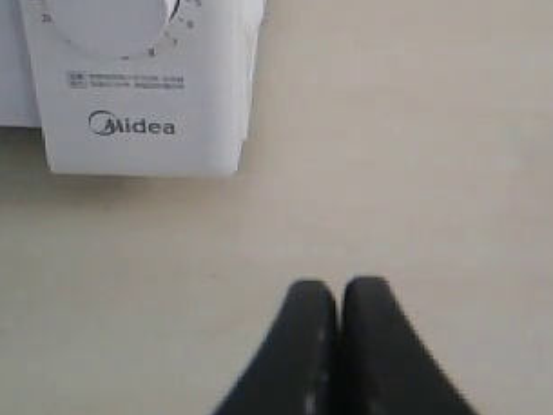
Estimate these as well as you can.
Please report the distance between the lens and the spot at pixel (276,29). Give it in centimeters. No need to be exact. About 52 centimeters.
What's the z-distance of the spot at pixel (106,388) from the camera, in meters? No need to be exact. Roughly 0.34 meters.
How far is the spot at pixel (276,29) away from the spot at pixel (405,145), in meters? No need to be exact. They're about 0.13 meters apart.
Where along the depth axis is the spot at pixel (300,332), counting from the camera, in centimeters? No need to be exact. Estimated at 10 centimeters.
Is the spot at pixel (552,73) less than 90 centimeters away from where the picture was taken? Yep.
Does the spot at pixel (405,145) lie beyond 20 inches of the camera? Nope.
